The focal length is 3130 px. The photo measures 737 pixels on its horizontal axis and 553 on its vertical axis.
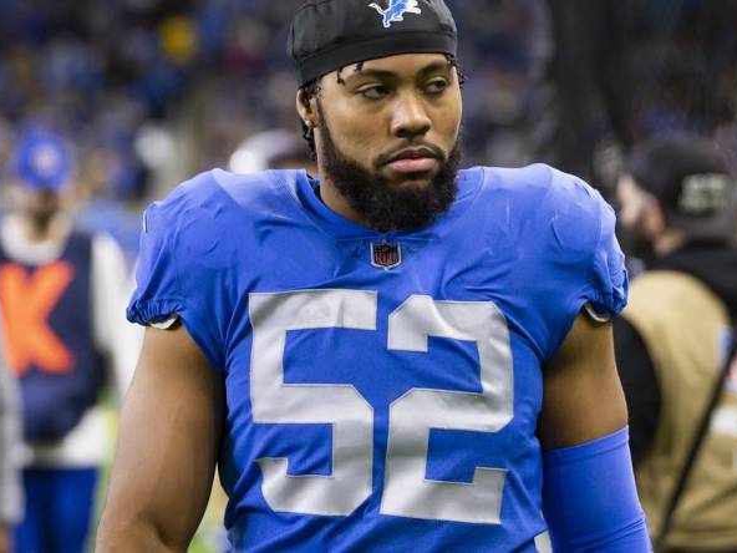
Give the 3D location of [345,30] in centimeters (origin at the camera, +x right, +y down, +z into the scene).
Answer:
(-3, -33, 425)

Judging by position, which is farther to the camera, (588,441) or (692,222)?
(692,222)

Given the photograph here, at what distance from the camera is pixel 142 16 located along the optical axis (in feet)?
137

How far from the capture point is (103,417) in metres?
12.2

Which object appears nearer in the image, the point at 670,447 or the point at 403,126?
the point at 403,126

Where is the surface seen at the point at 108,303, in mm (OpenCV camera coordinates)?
(-978, 101, 11811)

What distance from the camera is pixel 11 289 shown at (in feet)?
38.9

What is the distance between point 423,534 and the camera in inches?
162

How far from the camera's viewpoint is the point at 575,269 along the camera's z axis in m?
4.26

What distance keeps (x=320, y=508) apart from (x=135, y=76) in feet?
120

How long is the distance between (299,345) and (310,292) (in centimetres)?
8

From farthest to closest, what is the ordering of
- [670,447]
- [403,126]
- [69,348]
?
1. [69,348]
2. [670,447]
3. [403,126]

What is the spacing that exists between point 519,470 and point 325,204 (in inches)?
19.2

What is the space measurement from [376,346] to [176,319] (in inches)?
11.2

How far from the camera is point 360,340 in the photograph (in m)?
4.16

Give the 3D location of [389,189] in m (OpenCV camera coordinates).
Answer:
(0.03, -0.12, 4.25)

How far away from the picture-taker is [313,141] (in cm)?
459

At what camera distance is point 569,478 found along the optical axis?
4.42 meters

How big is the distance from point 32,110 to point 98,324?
91.4 feet

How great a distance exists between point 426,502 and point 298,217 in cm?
48

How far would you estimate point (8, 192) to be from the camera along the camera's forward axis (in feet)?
107

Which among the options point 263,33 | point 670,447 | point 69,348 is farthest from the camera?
point 263,33

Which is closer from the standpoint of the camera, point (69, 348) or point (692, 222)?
point (692, 222)
